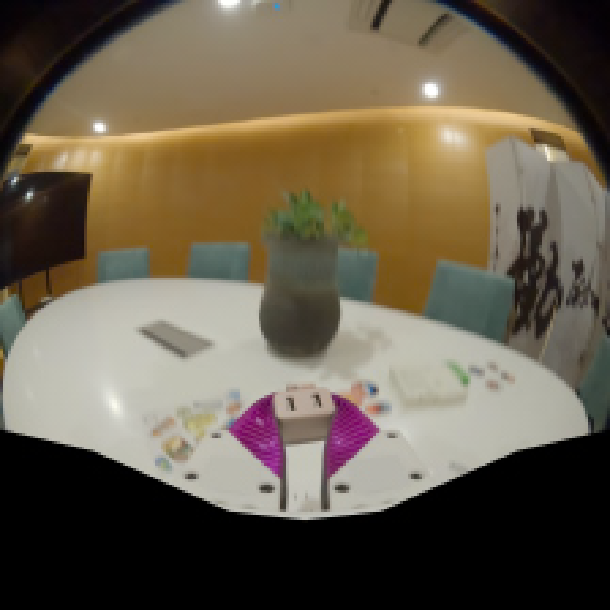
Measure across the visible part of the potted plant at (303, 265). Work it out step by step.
Physical span ≈ 33.4 cm
Edges: (275, 350), (323, 208)
Apparent span = √((323 − 275)² + (350 − 208)²) = 150 px
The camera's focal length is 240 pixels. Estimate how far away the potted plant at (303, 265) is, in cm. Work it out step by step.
Depth = focal length × physical span ÷ apparent span = 240 × 33.4 ÷ 150 = 53.4 cm
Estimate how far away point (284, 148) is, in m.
2.544
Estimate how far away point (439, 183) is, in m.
1.927
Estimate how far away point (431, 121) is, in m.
1.704
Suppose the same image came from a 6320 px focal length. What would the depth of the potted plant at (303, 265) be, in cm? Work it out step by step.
Depth = focal length × physical span ÷ apparent span = 6320 × 33.4 ÷ 150 = 1407.3 cm
